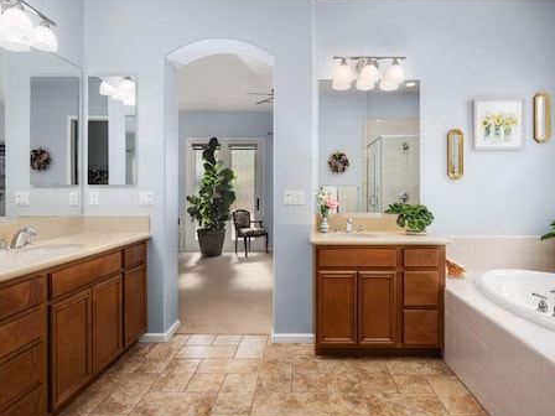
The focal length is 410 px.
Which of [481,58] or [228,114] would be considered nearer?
[481,58]

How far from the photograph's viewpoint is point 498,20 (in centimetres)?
333

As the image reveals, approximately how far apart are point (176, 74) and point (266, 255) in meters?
4.45

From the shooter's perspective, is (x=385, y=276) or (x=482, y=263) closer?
(x=385, y=276)

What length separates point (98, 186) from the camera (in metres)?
3.38

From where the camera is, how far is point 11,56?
2638mm

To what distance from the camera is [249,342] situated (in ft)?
10.9

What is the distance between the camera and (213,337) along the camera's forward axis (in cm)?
344

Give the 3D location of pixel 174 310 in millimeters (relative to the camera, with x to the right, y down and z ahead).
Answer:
(-863, 857, 3609)

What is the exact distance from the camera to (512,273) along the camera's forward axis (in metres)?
3.05

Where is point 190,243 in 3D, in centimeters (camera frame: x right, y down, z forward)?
(-164, 66, 807)

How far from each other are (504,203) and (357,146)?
136cm

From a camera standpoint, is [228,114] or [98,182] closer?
[98,182]

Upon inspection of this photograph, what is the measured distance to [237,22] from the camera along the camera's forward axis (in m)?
3.26

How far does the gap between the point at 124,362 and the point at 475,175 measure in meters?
3.10

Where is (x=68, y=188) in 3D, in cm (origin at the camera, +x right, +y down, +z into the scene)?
(-155, -15, 322)

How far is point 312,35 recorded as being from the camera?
10.6 ft

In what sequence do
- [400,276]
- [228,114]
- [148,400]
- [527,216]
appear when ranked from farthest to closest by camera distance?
[228,114] > [527,216] > [400,276] > [148,400]

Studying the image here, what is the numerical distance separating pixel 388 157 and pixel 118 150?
2212mm

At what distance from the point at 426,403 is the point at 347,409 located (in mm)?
454

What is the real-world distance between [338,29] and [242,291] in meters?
3.02

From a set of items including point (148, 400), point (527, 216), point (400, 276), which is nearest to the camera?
point (148, 400)

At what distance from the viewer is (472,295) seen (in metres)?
2.62
